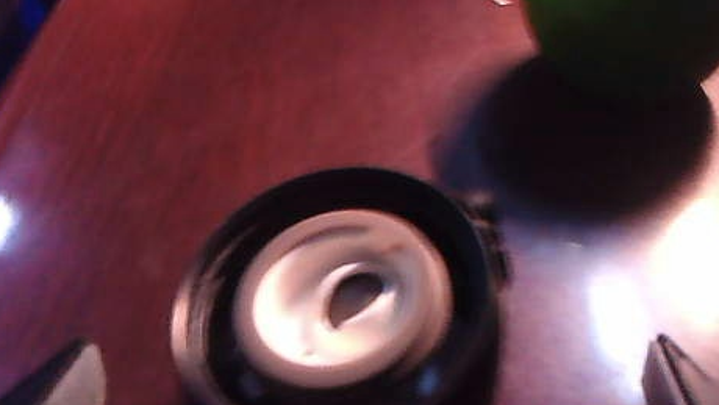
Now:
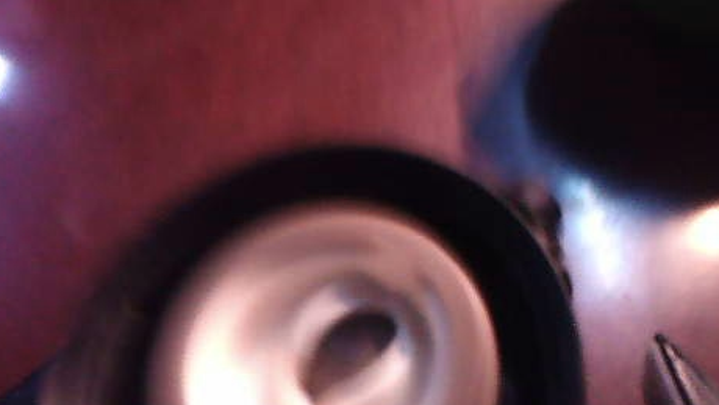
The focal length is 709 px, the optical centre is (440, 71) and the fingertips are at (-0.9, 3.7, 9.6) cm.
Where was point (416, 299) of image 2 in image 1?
[394, 261]
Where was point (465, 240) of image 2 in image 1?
[425, 223]
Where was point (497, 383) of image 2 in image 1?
[446, 308]
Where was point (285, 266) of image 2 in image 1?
[311, 247]
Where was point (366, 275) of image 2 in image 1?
[363, 250]
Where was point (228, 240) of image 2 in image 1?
[276, 236]
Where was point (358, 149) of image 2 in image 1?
[354, 169]
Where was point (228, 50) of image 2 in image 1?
[252, 137]
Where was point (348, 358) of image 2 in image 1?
[353, 301]
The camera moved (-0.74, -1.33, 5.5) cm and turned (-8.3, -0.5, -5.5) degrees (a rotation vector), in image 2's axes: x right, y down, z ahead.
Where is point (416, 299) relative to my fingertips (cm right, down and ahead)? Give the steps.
Match in image 1: (394, 261)
Lens distortion: small
Corrected for the turn = (394, 261) rotated by (8.3, 0.5, 5.5) degrees = (389, 150)
Shift in y = 150 - 299 = -149 px
Pixels from centre = 150 - 71 = 79 px
Depth = (focal length × move down - pixels from centre × move ahead) / shift = (709 × (-1.33) - 79 × 5.5) / (-149) = (-942.97 - 434.5) / (-149) = -1377.47 / (-149) = 9.2 cm
Right of the camera = (x - centre x) × depth / focal length = (416 - 440) × 9.2 / 709 = -0.3 cm
Down from the camera = (y - centre y) × depth / focal length = (299 - 71) × 9.2 / 709 = 3.0 cm
From the fingertips = (right, down, depth) - fingertips = (-0.3, 3.0, 9.2) - (-0.9, 3.7, 9.6) = (0.6, -0.7, -0.4) cm
If I closed now, would that point be between the fingertips? yes
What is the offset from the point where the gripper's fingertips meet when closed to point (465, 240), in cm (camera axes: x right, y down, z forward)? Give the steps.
Match in image 1: (425, 223)
Lens distortion: small
Corrected for the turn = (425, 223) rotated by (8.3, 0.5, 5.5) degrees = (422, 116)
Shift in y = 116 - 240 = -124 px
Pixels from centre = 116 - 71 = 45 px
Depth = (focal length × move down - pixels from centre × move ahead) / shift = (709 × (-1.33) - 45 × 5.5) / (-124) = (-942.97 - 247.5) / (-124) = -1190.47 / (-124) = 9.6 cm
Right of the camera = (x - centre x) × depth / focal length = (465 - 440) × 9.6 / 709 = 0.3 cm
Down from the camera = (y - centre y) × depth / focal length = (240 - 71) × 9.6 / 709 = 2.3 cm
From the fingertips = (right, down, depth) - fingertips = (0.3, 2.3, 9.6) - (-0.9, 3.7, 9.6) = (1.2, -1.4, 0.0) cm
If I closed now, would that point be between the fingertips? maybe
